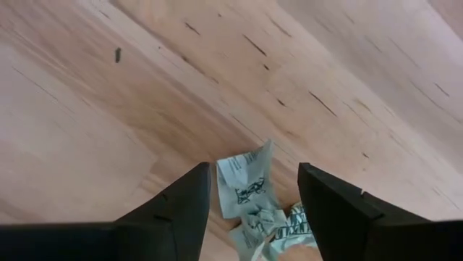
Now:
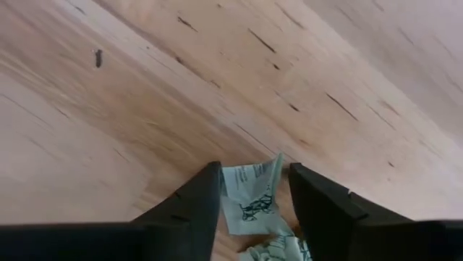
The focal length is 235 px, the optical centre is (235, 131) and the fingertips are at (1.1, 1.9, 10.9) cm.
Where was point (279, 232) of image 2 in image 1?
[269, 208]
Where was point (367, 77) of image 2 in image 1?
[342, 78]
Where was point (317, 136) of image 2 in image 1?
[301, 129]
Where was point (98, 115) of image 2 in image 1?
[113, 103]
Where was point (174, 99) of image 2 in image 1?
[180, 92]
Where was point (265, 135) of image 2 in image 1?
[256, 125]
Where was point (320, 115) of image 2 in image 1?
[304, 110]
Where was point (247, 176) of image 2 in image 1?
[240, 164]
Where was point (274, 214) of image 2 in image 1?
[265, 192]
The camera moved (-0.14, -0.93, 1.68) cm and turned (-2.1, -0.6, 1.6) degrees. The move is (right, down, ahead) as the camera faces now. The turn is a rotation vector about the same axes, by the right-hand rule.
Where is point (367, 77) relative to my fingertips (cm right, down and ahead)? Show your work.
In image 1: (342, 78)
Lens distortion: small
With the camera's turn undone = (342, 78) rotated by (2.1, 0.6, -1.6) degrees = (344, 66)
Disparity in x = 344 − 367 = -23 px
Pixels from centre = 344 − 235 = 109 px
Depth = (focal length × move right − pixels from centre × move ahead) ÷ disparity = (235 × (-0.14) − 109 × 1.68) ÷ (-23) = (-32.9 − 183.12) ÷ (-23) = -216.02 ÷ (-23) = 9.4 cm
Right of the camera = (x − centre x) × depth ÷ focal length = (367 − 235) × 9.4 ÷ 235 = 5.3 cm
Down from the camera = (y − centre y) × depth ÷ focal length = (77 − 131) × 9.4 ÷ 235 = -2.2 cm
From the fingertips = (right, down, depth) − fingertips = (5.3, -2.2, 9.4) − (1.1, 1.9, 10.9) = (4.2, -4.1, -1.5) cm
Between the fingers? no
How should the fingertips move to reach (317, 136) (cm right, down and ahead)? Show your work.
In image 1: (301, 129)
Lens distortion: small
With the camera's turn undone = (301, 129) rotated by (2.1, 0.6, -1.6) degrees = (304, 118)
Disparity in y = 118 − 136 = -18 px
Pixels from centre = 118 − 131 = -13 px
Depth = (focal length × move down − pixels from centre × move ahead) ÷ disparity = (235 × (-0.93) − (-13) × 1.68) ÷ (-18) = (-218.55 − (-21.84)) ÷ (-18) = -196.71 ÷ (-18) = 10.9 cm
Right of the camera = (x − centre x) × depth ÷ focal length = (317 − 235) × 10.9 ÷ 235 = 3.8 cm
Down from the camera = (y − centre y) × depth ÷ focal length = (136 − 131) × 10.9 ÷ 235 = 0.2 cm
From the fingertips = (right, down, depth) − fingertips = (3.8, 0.2, 10.9) − (1.1, 1.9, 10.9) = (2.7, -1.7, 0.0) cm
Between the fingers? maybe
